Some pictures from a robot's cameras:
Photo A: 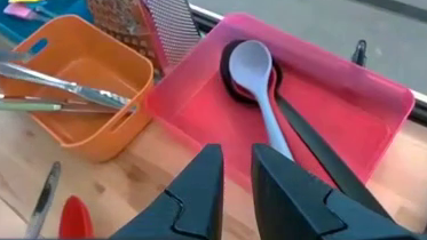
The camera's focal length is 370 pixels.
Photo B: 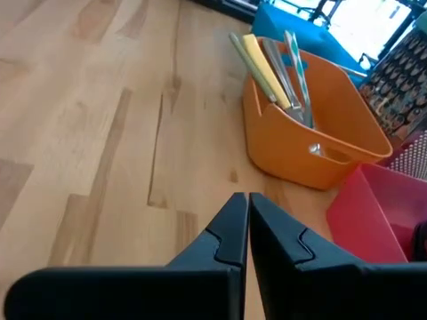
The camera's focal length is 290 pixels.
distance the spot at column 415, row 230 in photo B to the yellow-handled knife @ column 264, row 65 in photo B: 259 mm.
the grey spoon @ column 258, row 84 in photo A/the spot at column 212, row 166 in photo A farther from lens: The grey spoon @ column 258, row 84 in photo A.
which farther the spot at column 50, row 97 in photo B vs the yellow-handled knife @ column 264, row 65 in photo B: The yellow-handled knife @ column 264, row 65 in photo B.
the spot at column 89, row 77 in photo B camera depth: 323 mm.
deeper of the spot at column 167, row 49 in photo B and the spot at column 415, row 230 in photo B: The spot at column 167, row 49 in photo B.
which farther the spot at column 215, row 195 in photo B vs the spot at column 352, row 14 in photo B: The spot at column 352, row 14 in photo B.
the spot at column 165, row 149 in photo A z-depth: 480 mm.
